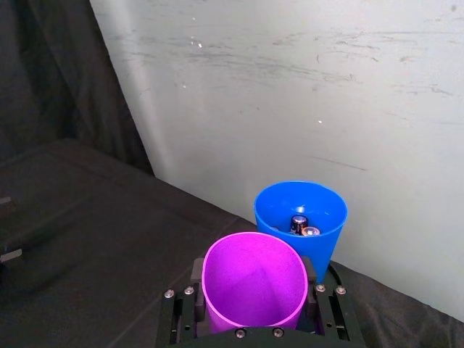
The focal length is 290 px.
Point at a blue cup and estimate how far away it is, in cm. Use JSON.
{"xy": [286, 199], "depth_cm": 24.2}
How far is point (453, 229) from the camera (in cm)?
55.1
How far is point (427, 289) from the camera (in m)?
0.66
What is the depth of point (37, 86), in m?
0.72
